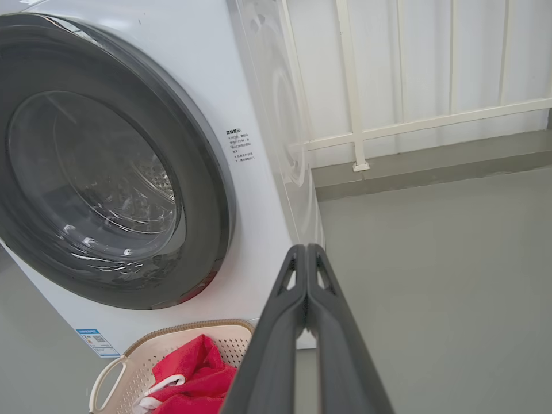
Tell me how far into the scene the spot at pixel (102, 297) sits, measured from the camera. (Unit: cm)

Its depth is about 57.0cm.

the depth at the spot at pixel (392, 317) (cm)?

Around 64.4cm.

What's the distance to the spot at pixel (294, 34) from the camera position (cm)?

That's 122.2cm.

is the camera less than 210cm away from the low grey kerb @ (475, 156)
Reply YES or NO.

YES

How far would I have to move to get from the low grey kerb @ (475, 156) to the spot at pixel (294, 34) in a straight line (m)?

I'd say 0.918m.

